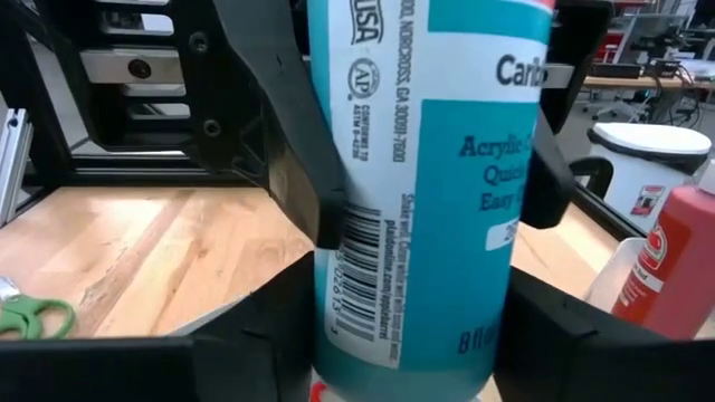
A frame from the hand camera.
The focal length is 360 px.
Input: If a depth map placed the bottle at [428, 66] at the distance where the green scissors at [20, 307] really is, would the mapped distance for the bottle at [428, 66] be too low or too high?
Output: too high
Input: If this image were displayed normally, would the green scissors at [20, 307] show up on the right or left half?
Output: left
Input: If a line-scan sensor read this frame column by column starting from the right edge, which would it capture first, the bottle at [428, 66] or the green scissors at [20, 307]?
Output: the bottle
